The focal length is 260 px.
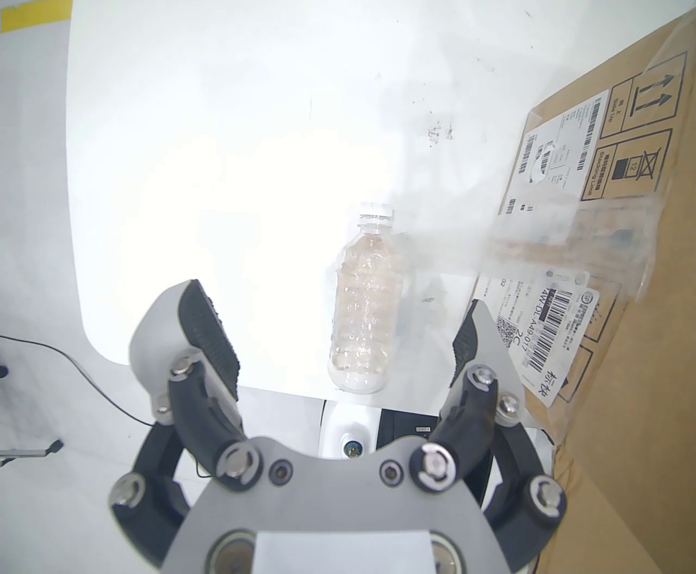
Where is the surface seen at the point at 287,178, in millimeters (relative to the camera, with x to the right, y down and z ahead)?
(-52, -114, 264)

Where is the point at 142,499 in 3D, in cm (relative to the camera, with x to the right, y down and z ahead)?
(-4.9, 5.3, 6.0)

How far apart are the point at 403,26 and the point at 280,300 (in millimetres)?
293

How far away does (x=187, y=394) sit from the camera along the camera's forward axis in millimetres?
76

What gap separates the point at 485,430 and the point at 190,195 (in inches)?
12.60

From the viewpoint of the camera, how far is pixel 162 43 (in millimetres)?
237

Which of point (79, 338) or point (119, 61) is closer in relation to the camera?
point (119, 61)

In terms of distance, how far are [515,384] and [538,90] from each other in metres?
0.288

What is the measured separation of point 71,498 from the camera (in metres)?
1.316

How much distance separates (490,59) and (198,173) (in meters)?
0.305

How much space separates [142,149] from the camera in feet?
0.872

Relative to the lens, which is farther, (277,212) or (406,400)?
(406,400)

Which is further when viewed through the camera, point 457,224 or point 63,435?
point 63,435

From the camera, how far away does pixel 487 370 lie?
0.087m

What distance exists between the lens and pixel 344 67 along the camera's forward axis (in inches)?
9.22

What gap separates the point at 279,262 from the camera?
28.7 cm

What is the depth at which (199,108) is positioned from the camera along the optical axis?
0.252 m
